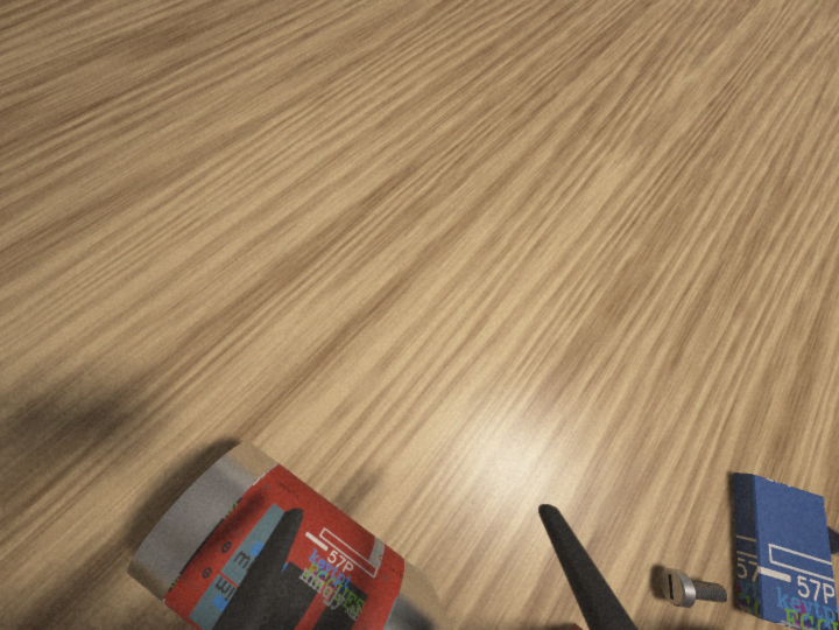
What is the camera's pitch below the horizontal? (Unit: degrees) 68
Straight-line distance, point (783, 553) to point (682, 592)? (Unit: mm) 67
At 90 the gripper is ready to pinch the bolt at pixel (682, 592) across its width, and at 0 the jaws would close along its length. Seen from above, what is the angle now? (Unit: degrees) 10
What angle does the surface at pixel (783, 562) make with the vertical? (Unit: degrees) 90
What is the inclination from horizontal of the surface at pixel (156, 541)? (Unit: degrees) 15
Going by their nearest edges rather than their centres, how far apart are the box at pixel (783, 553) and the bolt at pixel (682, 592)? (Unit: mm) 17
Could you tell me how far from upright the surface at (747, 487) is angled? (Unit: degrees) 2
